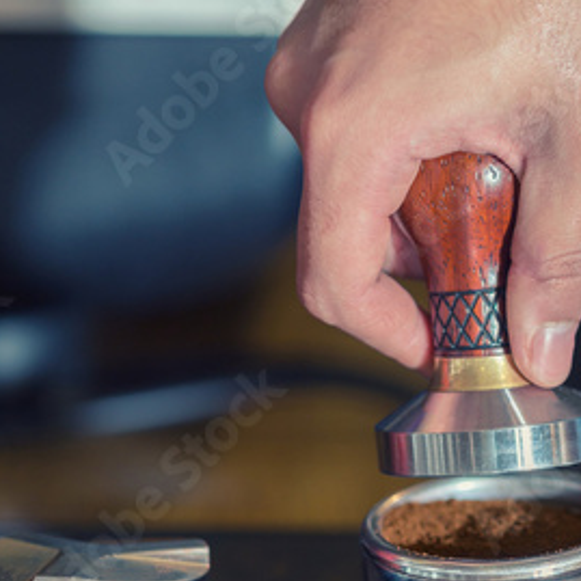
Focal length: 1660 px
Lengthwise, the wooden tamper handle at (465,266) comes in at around 59 millimetres.
